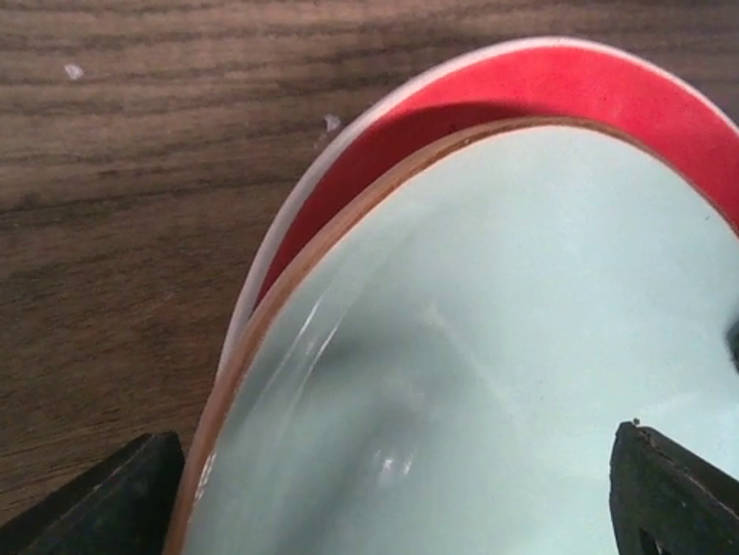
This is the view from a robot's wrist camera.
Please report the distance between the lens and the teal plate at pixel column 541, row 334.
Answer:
about 14.0 cm
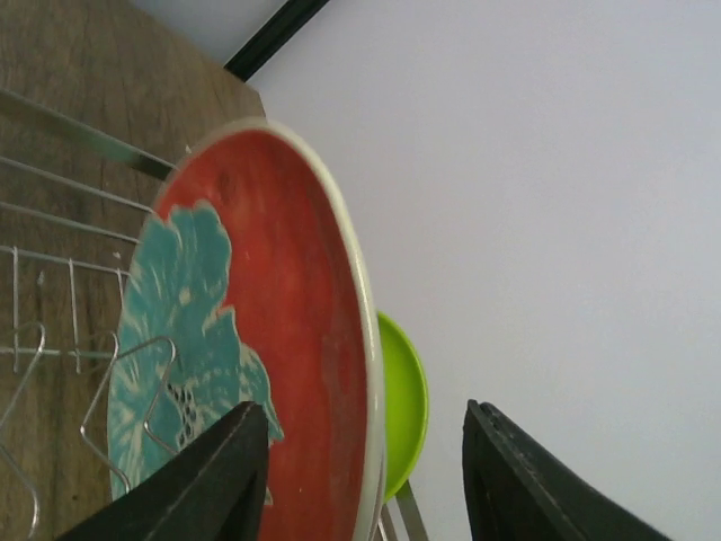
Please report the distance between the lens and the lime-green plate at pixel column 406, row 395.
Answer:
about 29.3 cm
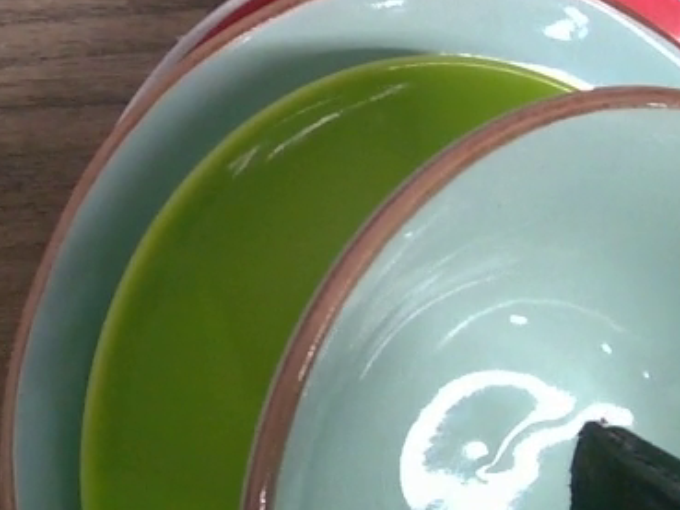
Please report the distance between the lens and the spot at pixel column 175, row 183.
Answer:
about 13.0 cm
